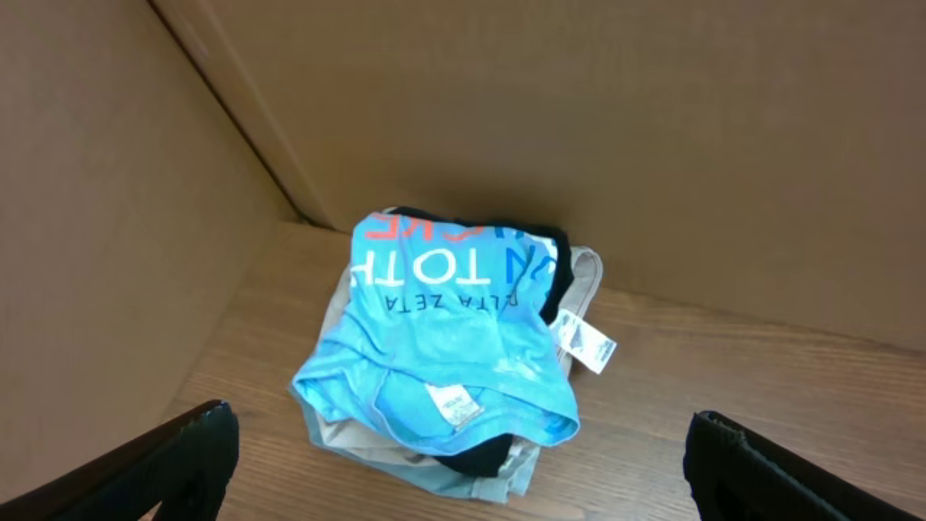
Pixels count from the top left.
end effector to the light blue T-shirt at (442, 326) axial ... 27.3cm.
fingertip-to-white label at (457, 407) distance ... 29.0cm.
TCP lateral offset to the light blue T-shirt ... Left: 1.9cm.
